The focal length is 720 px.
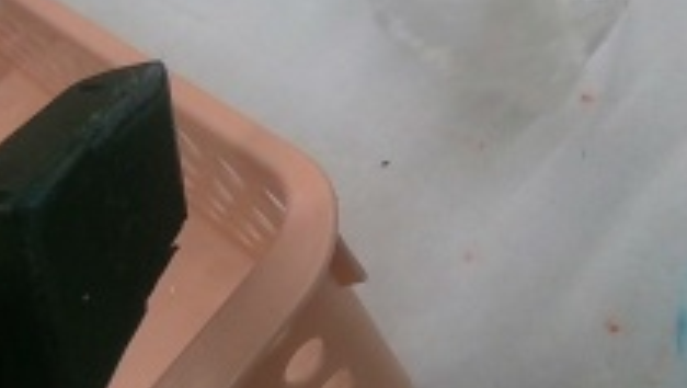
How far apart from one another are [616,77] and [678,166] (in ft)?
0.12

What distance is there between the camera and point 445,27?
24.4cm

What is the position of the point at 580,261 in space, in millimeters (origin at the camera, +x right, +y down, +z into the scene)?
(60, 17, 178)

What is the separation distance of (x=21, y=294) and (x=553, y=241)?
140 millimetres

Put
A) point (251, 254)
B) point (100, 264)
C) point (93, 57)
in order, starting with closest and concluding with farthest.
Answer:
point (100, 264) < point (93, 57) < point (251, 254)

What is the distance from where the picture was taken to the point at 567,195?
190 millimetres

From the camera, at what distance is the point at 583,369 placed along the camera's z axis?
0.16 m

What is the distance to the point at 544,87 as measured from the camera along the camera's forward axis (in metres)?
0.21

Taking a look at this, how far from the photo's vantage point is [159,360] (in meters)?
0.20

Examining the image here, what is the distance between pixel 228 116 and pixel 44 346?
6.2 cm

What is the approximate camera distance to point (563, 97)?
0.21m

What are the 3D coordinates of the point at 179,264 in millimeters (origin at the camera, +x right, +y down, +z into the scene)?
(-49, 21, 222)

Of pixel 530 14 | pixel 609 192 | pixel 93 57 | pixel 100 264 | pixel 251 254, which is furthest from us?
pixel 530 14

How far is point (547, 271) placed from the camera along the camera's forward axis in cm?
18.0

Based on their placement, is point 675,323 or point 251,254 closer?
point 675,323

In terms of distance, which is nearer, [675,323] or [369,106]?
[675,323]

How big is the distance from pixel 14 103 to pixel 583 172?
0.23 metres

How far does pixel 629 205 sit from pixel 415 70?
0.287 feet

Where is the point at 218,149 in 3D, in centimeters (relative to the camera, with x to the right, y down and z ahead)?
(-2.3, -0.9, 13.7)

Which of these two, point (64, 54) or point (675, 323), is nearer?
point (675, 323)

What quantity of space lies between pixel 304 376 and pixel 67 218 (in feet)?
0.21

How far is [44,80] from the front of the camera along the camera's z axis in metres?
0.28

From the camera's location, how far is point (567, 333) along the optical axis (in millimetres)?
169
